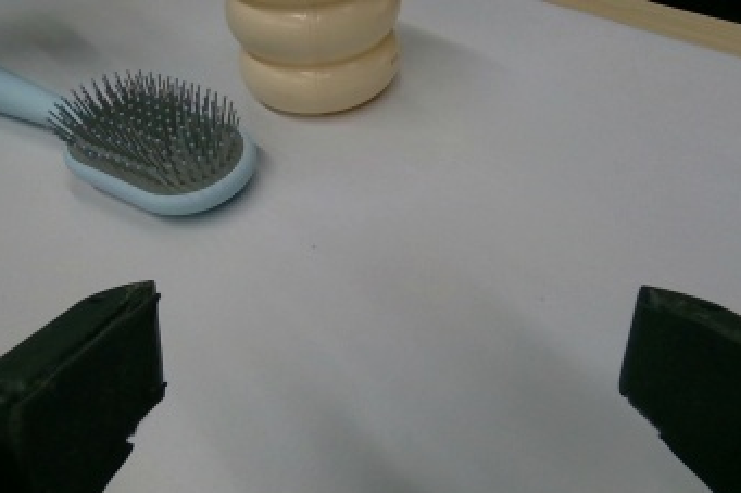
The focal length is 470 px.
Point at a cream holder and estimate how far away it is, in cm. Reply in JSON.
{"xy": [318, 55], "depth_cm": 25.7}
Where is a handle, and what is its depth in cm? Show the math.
Position in the image: (5, 92)
Opposite edges: (0, 112), (17, 76)
Size in pixels = √((17 - 0)² + (112 - 76)²) = 40 px
Actual size ≈ 2.7 cm
Distance = focal length · actual size / size in pixels = 470 · 2.7 / 40 = 31.7 cm
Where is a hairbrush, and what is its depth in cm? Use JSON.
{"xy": [161, 150], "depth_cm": 23.5}
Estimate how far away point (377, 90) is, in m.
0.287
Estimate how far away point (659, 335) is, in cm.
8.0
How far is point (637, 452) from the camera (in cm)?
15.4
